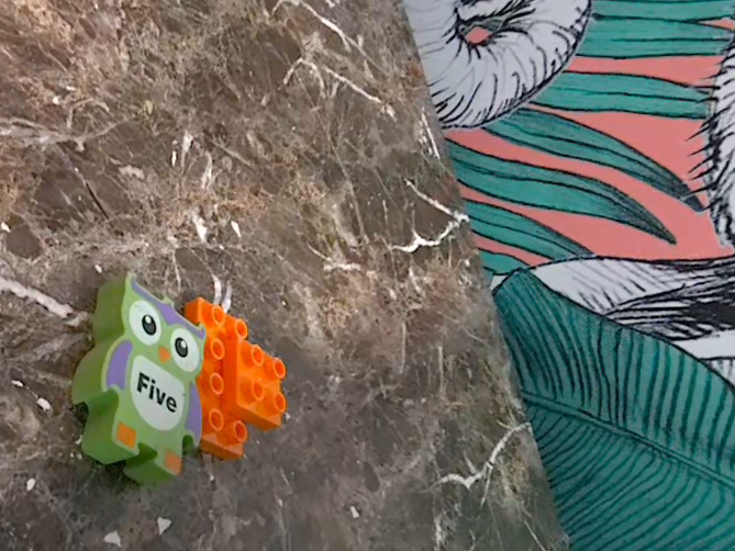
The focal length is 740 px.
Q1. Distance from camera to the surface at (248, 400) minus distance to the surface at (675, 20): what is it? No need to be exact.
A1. -41 cm.

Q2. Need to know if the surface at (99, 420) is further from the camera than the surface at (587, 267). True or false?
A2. False.

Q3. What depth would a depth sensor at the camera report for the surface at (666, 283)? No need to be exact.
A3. 72 cm.

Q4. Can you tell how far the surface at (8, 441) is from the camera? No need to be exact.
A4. 23 cm.

